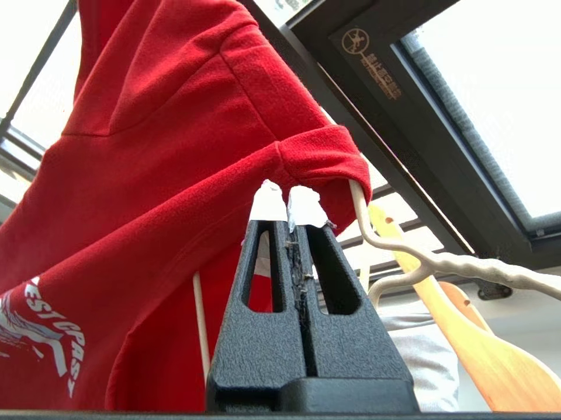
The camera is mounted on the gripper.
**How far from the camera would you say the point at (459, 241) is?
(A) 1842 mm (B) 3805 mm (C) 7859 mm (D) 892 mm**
D

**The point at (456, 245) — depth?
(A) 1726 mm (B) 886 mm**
B

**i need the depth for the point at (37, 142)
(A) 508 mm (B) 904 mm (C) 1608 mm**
B

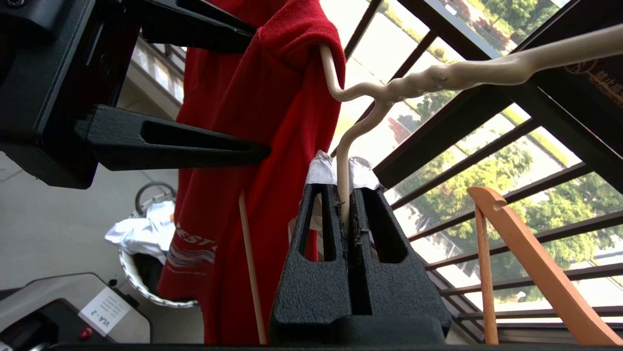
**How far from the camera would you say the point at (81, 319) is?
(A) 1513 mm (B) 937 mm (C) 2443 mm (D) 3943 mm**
B

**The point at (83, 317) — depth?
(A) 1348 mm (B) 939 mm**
B

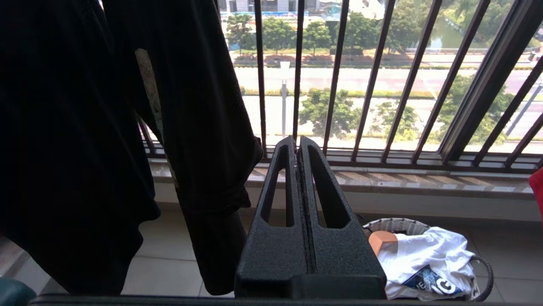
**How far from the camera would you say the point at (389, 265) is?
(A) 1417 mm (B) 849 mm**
B

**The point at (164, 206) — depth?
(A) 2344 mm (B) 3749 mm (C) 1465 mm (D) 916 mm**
C

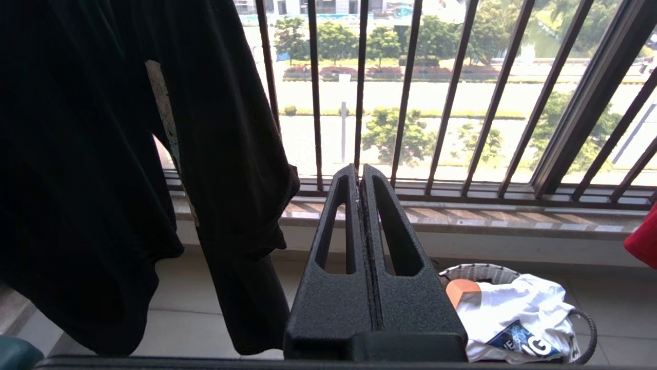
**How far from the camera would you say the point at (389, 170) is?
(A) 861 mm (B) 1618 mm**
B

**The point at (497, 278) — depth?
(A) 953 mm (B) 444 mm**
A

